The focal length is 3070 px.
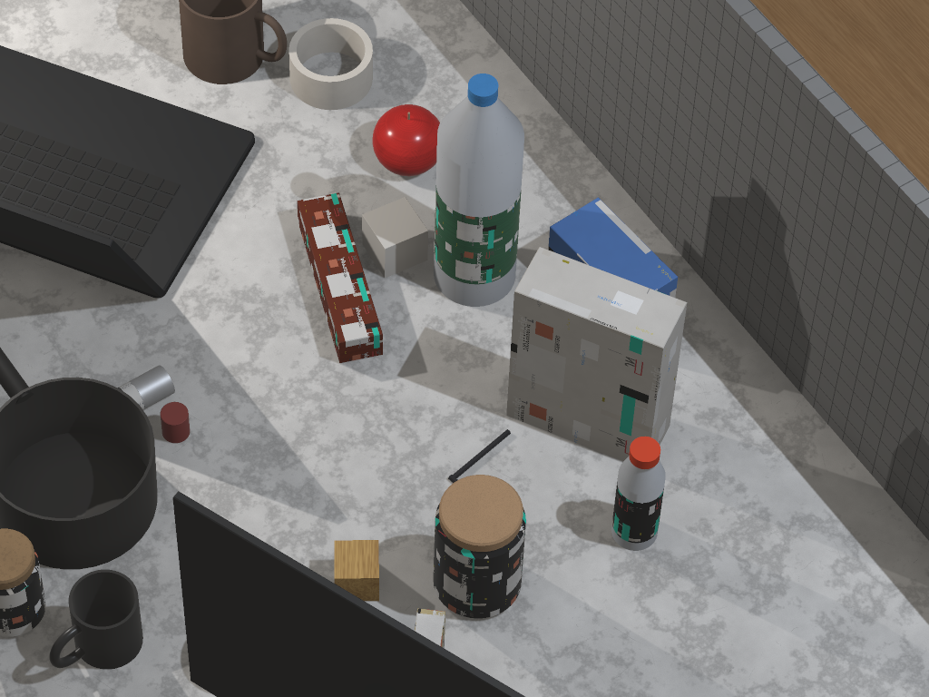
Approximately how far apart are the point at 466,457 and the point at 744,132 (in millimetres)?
439

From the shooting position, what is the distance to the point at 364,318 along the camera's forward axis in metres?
3.201

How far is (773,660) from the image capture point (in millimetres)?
3021

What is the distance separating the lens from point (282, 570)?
259.3 cm

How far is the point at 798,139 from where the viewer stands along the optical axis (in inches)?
116.35

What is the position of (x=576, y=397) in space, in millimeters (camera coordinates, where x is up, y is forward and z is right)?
(-49, 3098, 113)

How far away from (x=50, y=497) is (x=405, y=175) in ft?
1.783

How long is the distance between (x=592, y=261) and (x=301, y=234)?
33.0 centimetres

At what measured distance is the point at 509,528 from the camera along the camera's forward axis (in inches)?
115.66

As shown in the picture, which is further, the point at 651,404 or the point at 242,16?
the point at 242,16

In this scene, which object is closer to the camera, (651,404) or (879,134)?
(651,404)

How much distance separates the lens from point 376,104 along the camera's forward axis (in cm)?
341.7

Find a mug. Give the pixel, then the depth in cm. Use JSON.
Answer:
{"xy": [226, 39], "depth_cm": 336.8}

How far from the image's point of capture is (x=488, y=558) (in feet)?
9.651

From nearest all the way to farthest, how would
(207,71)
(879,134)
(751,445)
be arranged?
1. (751,445)
2. (207,71)
3. (879,134)

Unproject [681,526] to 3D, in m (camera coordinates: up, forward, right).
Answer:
(-0.180, 3.107, 0.220)

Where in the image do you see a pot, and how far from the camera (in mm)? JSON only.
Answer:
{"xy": [74, 468], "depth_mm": 3125}

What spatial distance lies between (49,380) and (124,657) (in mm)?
295

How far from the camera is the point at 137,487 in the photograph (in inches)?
118.34
